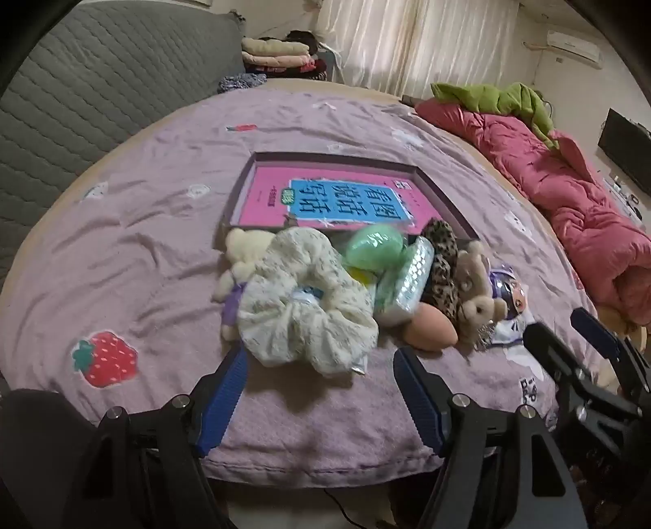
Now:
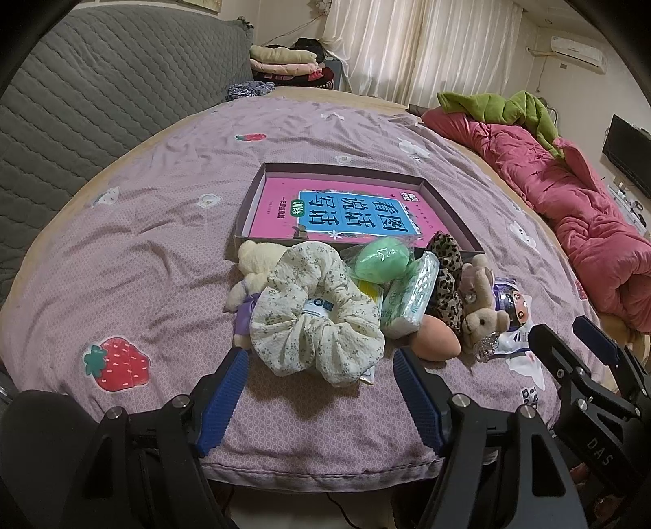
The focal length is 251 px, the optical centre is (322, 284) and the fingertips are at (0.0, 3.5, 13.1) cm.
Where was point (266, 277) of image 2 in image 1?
[254, 265]
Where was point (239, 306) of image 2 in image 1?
[226, 296]
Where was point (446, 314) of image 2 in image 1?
[442, 302]
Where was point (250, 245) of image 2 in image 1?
[238, 234]
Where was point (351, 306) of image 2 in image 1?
[343, 293]
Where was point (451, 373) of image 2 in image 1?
[447, 362]
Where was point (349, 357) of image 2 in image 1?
[340, 346]
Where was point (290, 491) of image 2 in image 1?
[283, 487]
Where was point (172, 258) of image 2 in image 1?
[160, 249]
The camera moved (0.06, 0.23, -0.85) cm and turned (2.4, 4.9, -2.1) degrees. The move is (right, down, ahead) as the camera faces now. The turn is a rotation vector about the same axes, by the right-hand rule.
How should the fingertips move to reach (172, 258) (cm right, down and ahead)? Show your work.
In image 1: (160, 249)
Lens distortion: too large to triangulate
Depth by eye ≈ 23.5 cm
Right of the camera ≈ -16.3 cm
Down from the camera ≈ -2.9 cm
Offset = (right, down, depth) - fingertips = (-16.3, -2.9, 23.5) - (0.0, 3.5, 13.1) = (-16.3, -6.4, 10.4) cm
If I closed now, would that point be between the fingertips? no
